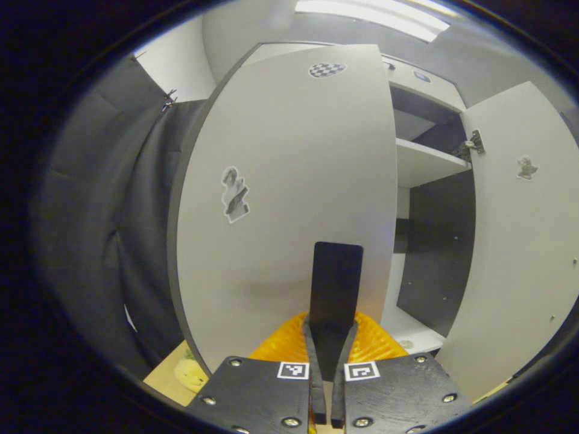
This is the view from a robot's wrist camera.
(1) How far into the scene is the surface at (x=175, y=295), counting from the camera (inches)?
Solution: 7.1 in
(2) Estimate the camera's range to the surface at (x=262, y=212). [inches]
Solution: 7.7 in
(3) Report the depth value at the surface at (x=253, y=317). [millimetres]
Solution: 184 mm
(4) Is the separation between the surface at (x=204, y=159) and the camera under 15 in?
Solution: yes
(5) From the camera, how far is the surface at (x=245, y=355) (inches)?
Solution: 7.0 in
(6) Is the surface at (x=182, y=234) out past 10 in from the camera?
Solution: no
